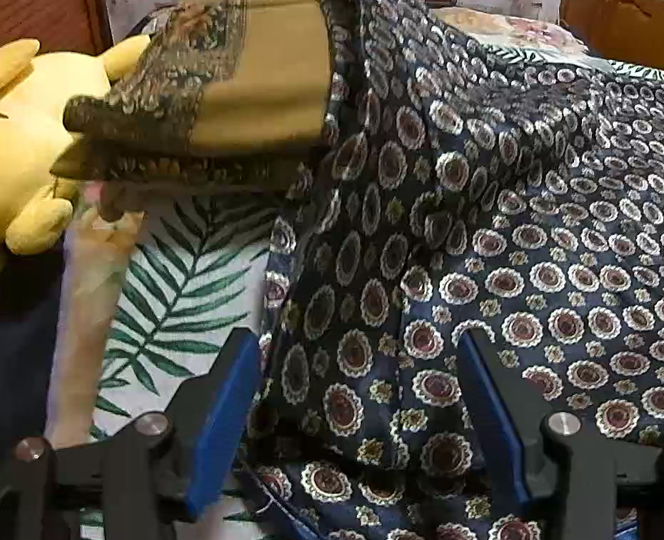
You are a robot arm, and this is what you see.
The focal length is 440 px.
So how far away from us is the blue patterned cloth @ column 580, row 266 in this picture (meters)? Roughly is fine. 0.17 m
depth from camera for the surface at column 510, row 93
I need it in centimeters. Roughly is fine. 25 cm
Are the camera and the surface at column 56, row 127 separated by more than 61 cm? No
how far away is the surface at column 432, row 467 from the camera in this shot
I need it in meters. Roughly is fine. 0.12 m
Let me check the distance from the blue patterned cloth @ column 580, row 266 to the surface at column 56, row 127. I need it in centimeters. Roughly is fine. 56 cm
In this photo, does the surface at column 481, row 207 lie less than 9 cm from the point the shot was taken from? No
